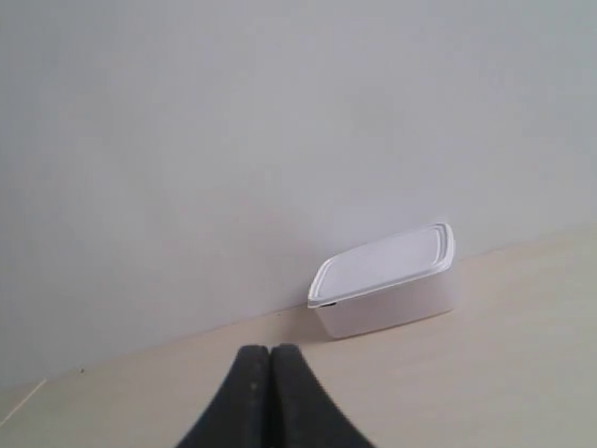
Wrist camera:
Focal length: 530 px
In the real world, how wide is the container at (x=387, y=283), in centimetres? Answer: 17.3 cm
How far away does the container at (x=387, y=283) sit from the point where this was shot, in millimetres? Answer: 601 mm
